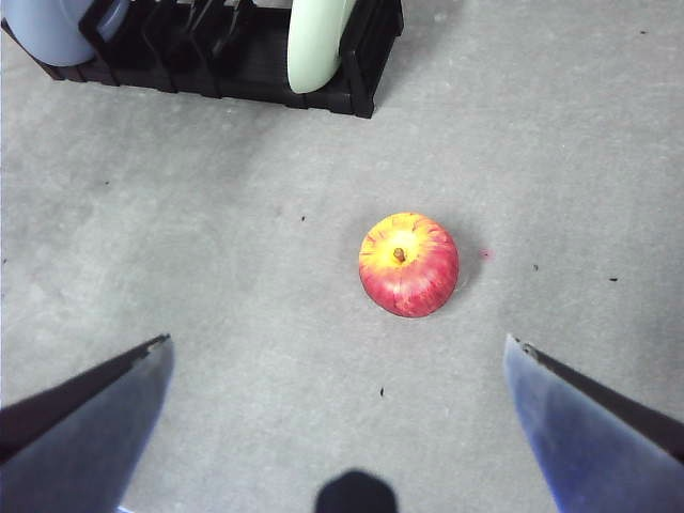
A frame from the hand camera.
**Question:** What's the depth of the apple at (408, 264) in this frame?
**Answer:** 32.2 cm.

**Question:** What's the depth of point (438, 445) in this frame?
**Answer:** 32.8 cm.

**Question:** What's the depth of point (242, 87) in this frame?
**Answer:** 48.2 cm.

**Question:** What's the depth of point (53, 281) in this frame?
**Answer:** 44.7 cm.

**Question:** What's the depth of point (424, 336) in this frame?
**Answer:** 36.1 cm.

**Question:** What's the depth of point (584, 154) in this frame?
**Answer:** 39.6 cm.

